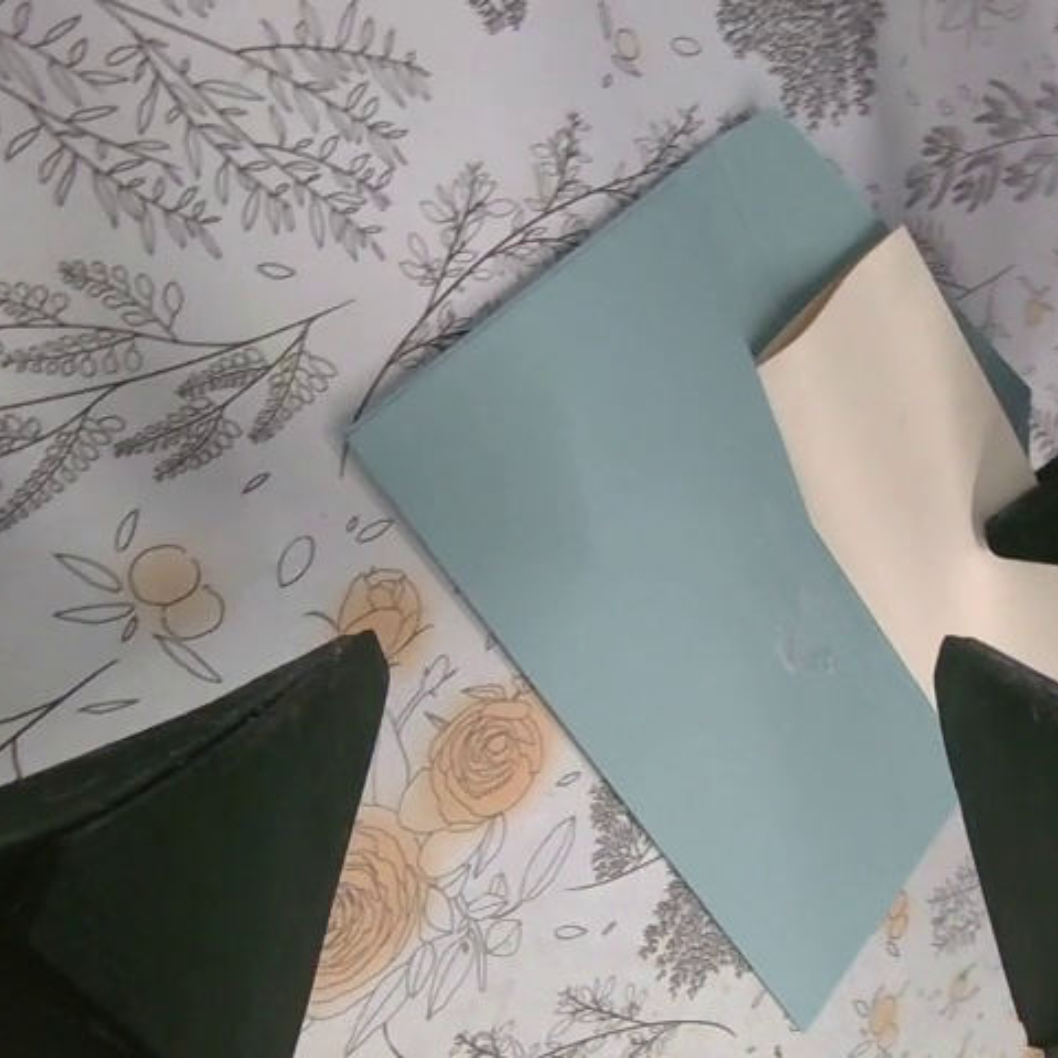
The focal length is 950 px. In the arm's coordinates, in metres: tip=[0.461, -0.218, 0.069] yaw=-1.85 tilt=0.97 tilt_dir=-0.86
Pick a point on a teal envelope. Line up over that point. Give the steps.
Teal envelope: pixel (576, 457)
Going straight down, the gripper lands at: (481, 606)
Error right in the picture: about 0.022 m
Error up in the picture: about 0.030 m
Picture right, in the arm's axes = (cos(yaw), sin(yaw)) = (cos(-1.85), sin(-1.85)) = (-0.276, -0.961)
Picture up, in the arm's axes = (-sin(yaw), cos(yaw)) = (0.961, -0.276)
Move = error right * picture right + error up * picture up = 0.022 * (-0.276, -0.961) + 0.030 * (0.961, -0.276) = (0.023, -0.029) m
New position = tip + move = (0.461, -0.218) + (0.023, -0.029) = (0.484, -0.247) m
Length of the move = sqrt(0.023^2 + (-0.029)^2) = 0.037 m
Lined up already (within 0.02 m)? 0.037 >= 0.02, so no
